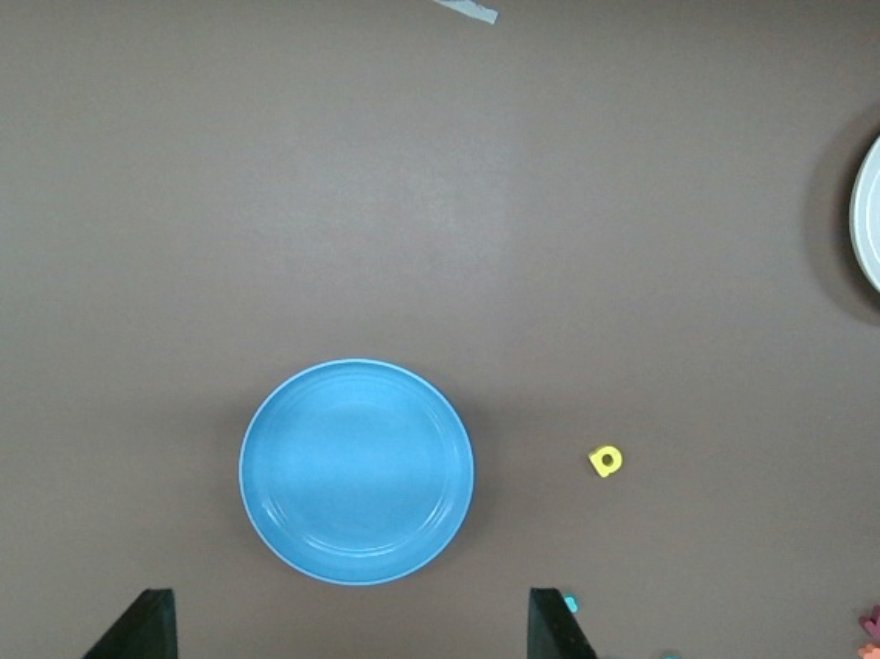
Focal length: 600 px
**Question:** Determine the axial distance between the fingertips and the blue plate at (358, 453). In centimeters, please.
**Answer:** approx. 35.9 cm

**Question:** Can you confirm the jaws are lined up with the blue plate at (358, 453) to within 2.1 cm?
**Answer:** no

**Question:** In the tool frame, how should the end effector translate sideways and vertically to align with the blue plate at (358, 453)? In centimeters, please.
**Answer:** left by 2.0 cm and down by 3.7 cm

